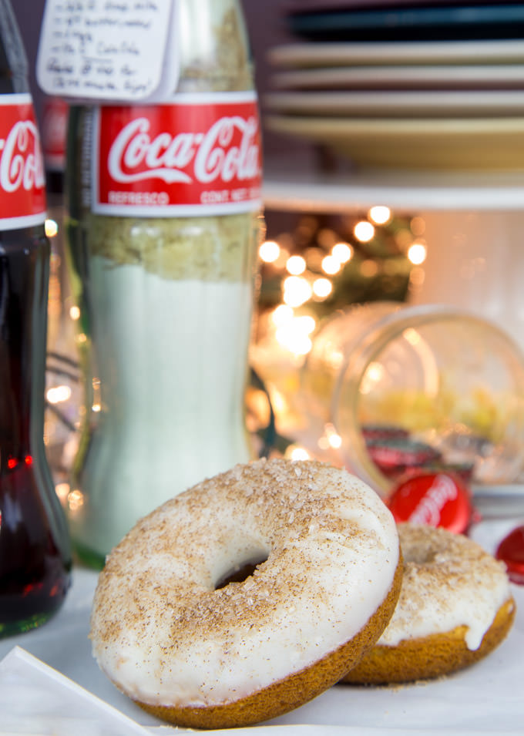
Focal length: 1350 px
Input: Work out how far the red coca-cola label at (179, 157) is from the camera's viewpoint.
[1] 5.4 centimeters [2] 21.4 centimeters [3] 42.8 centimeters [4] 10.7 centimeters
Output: 3
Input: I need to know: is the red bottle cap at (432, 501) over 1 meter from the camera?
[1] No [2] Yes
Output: 1
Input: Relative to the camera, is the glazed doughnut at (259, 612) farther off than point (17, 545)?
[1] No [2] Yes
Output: 1
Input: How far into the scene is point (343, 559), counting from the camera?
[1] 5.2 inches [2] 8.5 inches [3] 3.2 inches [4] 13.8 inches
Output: 4
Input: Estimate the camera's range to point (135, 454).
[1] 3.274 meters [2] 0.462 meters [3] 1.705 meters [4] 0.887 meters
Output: 2
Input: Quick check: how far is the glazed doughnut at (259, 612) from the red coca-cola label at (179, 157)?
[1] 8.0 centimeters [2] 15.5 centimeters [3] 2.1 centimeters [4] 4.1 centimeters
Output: 2
